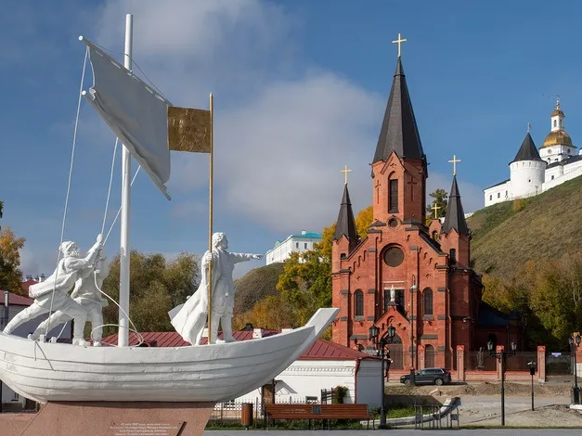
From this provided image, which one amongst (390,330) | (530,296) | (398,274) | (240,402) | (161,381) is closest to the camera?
(161,381)

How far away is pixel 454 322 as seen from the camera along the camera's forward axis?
2224 inches

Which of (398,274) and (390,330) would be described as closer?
(390,330)

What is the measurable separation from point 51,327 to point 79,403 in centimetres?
160

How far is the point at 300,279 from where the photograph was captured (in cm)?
7489

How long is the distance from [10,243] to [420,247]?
3059cm

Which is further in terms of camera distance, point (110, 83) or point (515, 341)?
point (515, 341)

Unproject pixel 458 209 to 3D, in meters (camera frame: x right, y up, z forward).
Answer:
(12.65, 0.66, 61.32)

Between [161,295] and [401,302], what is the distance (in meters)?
16.7

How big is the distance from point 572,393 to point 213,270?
1077 inches

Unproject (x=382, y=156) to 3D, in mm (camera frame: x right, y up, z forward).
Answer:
(6868, 4613, 60738)

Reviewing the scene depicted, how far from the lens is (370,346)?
53.8 metres

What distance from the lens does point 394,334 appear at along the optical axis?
50070mm

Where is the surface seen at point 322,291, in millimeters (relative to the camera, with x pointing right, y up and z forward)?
(2754, -6419, 71112)

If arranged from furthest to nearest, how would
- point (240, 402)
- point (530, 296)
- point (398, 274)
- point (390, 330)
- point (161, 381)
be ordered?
point (530, 296), point (398, 274), point (390, 330), point (240, 402), point (161, 381)

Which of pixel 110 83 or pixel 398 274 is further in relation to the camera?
pixel 398 274

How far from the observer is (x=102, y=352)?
15.7 m

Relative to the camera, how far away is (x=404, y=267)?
5807 centimetres

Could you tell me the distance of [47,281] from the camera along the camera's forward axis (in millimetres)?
16624

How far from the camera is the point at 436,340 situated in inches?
2188

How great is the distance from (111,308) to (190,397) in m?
44.4

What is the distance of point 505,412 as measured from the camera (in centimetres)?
3434

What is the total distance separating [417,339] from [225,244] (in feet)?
133
